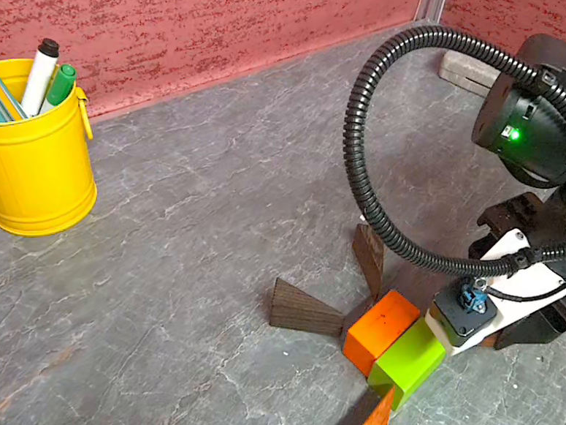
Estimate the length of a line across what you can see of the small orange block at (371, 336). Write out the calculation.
True size ≈ 6.5 cm
Opposite edges: (351, 360), (405, 298)
Size in the image = √((405 − 351)² + (360 − 298)²) = 82 px
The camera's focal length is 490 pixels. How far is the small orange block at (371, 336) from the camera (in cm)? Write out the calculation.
Distance = focal length × true size ÷ size in the image = 490 × 6.5 ÷ 82 = 38.8 cm
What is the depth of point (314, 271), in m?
0.46
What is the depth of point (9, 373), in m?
0.35
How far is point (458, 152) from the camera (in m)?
0.62
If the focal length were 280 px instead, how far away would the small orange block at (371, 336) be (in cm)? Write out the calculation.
Distance = focal length × true size ÷ size in the image = 280 × 6.5 ÷ 82 = 22.2 cm
